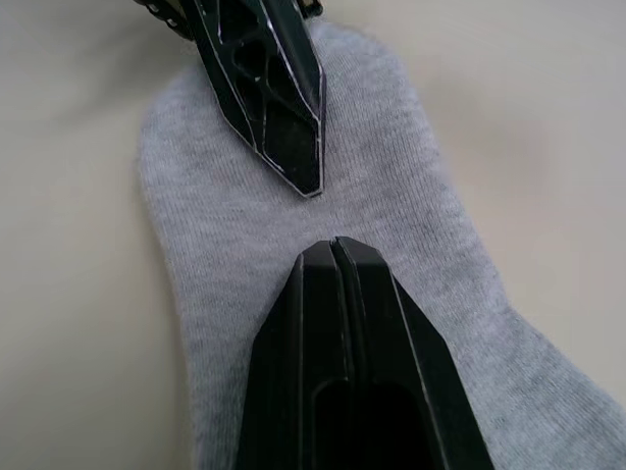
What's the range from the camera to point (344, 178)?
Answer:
0.108 meters
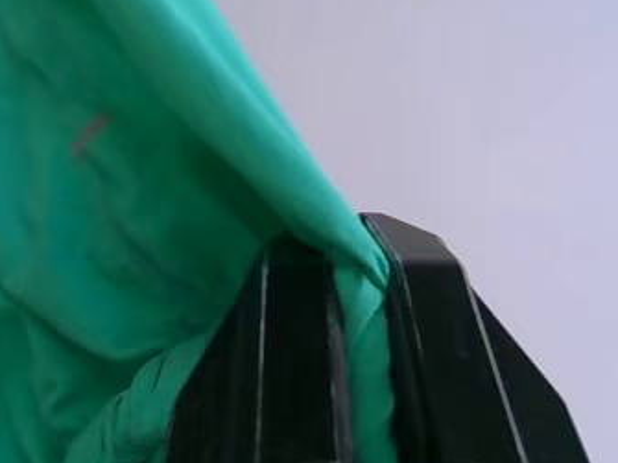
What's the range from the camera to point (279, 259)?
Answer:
0.074 meters
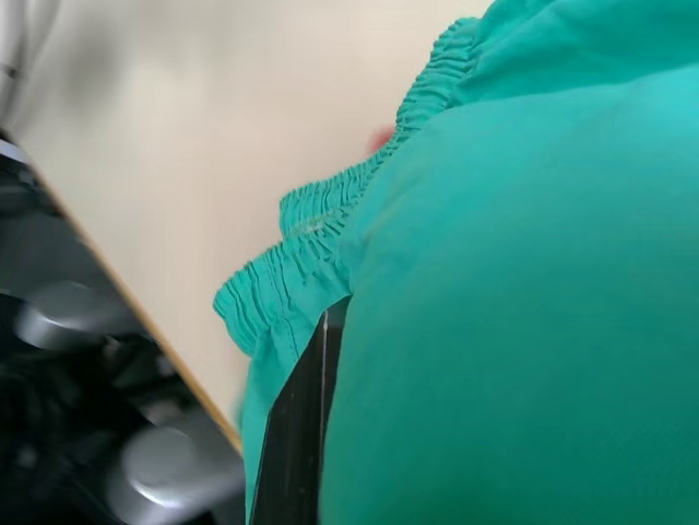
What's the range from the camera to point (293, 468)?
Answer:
0.062 meters
